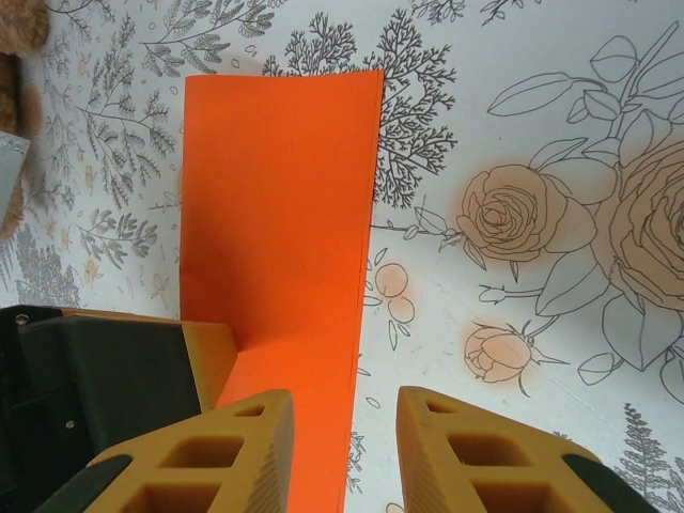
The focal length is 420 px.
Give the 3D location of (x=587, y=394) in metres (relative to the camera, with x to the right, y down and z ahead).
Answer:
(0.062, 0.035, 0.106)

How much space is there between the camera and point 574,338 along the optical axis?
10.7 cm

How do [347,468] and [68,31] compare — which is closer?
[347,468]

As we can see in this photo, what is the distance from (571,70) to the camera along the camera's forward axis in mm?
100

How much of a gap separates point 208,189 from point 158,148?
51 mm

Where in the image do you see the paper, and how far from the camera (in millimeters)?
(278,213), 166 millimeters

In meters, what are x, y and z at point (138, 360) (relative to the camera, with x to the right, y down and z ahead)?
(-0.067, 0.035, 0.138)

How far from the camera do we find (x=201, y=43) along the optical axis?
18.6 cm

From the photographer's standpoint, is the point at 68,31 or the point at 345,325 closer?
the point at 345,325

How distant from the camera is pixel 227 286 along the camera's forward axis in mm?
191

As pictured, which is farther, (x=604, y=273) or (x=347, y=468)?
(x=347, y=468)

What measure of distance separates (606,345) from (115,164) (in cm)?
25.9

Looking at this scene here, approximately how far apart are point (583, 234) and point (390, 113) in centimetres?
6.6

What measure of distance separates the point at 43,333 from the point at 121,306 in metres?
0.150

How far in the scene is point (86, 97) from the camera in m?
0.264

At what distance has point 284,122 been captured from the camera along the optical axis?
159 mm

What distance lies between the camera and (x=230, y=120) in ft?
0.583

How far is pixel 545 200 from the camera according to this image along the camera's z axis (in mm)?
107
